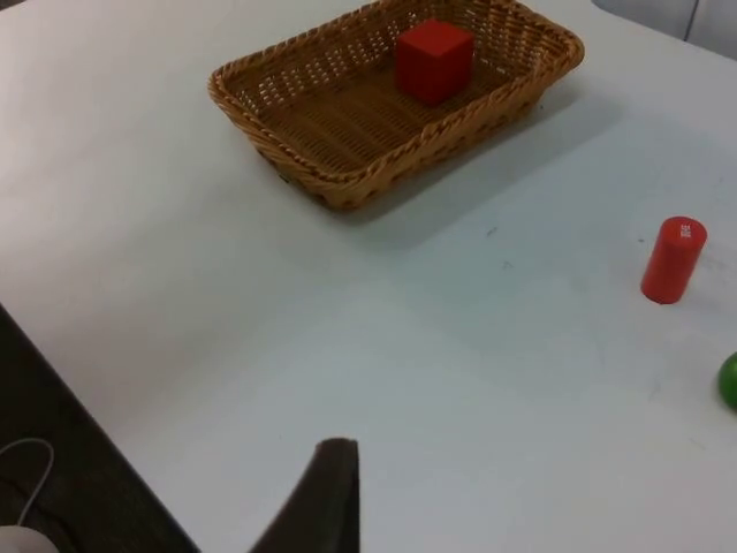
Q: which one is more distant the spot at pixel (141, 207) or the spot at pixel (418, 422)
Reply in plain English.
A: That would be the spot at pixel (141, 207).
Q: What is the depth value of the spot at pixel (22, 383) (metres)? Reply in plain English.
A: 1.305m or so.
Q: How much distance lies between the spot at pixel (639, 44) and the spot at pixel (22, 383), point to point (metres)? Reply in plain English.
A: Around 1.161m, point to point.
Q: Please report the distance between the lens and the spot at pixel (511, 389). Use metres. Reply in plain English.
A: Maybe 0.446m.
Q: Find the depth of the spot at pixel (318, 277). Use metres. Reply in plain English.
A: Approximately 0.517m.
Q: Can you tell how far the spot at pixel (69, 196) is from the camera (metres)? Reply in plain English.
A: Roughly 0.588m from the viewpoint.
Q: Could you estimate how far the spot at pixel (639, 44) is from the camera (metres)? Reply in plain English.
A: I'd estimate 0.716m.
